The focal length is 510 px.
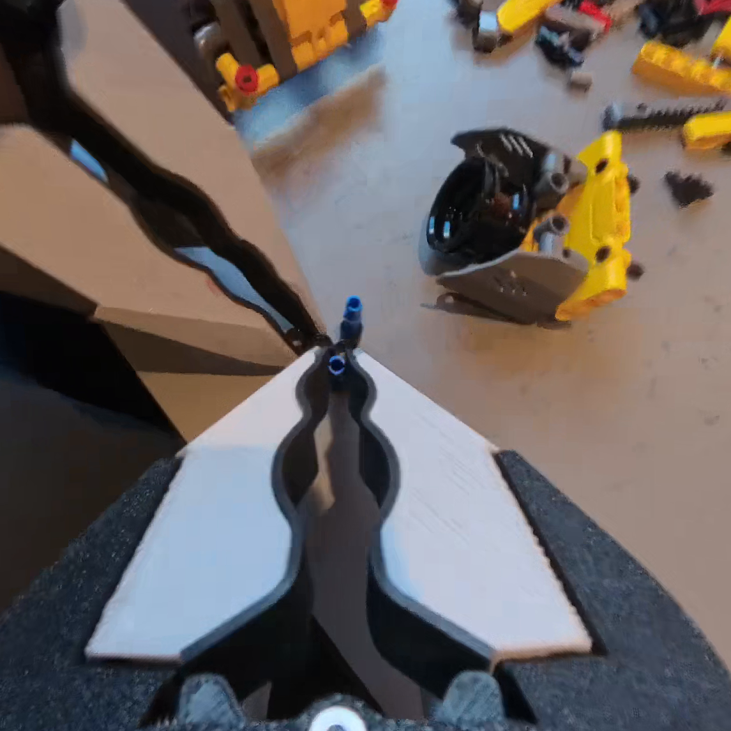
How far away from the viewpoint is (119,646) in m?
0.059

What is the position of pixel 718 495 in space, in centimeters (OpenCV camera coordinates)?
(10.9, 4.2, 16.3)

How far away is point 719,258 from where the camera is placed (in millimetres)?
198

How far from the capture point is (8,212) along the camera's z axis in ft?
0.352

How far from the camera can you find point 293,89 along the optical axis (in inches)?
8.41

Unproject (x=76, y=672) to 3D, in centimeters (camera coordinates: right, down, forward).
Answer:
(-3.4, 3.7, 5.6)

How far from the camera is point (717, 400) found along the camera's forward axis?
176 millimetres

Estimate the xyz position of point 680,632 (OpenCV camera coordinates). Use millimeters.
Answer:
(40, 35, 66)

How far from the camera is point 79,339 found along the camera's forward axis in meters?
0.292

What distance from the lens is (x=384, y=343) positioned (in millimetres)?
175

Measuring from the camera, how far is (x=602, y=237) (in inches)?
6.40

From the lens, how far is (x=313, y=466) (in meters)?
0.122
